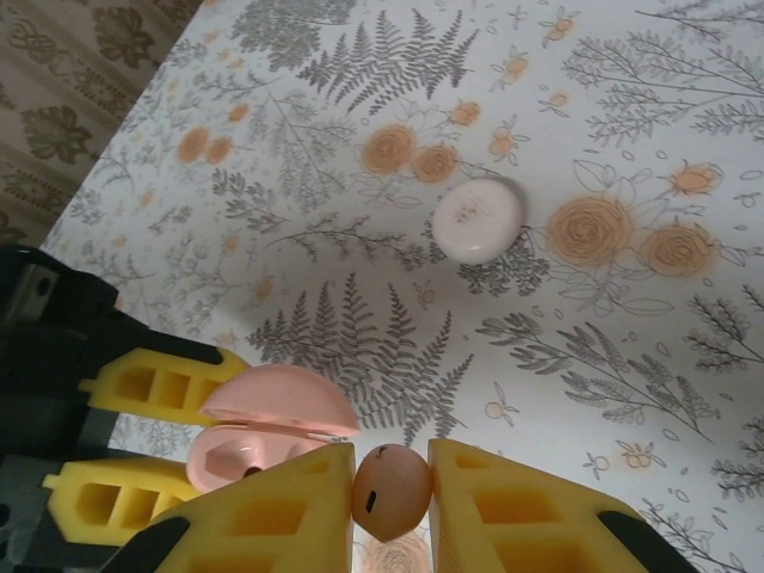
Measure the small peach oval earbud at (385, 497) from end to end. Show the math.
True size ~ 1.5 cm
Edge pixels: (363, 527), (418, 455)
Size in the image = sqrt((418 - 363)**2 + (527 - 455)**2) = 91 px
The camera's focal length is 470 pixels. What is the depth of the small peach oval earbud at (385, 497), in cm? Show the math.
Depth = focal length * true size / size in the image = 470 * 1.5 / 91 = 7.7 cm
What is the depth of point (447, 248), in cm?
25.7
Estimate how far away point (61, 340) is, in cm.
13.4
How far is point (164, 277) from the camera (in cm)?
38.5
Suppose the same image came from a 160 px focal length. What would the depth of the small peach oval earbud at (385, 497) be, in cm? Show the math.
Depth = focal length * true size / size in the image = 160 * 1.5 / 91 = 2.6 cm
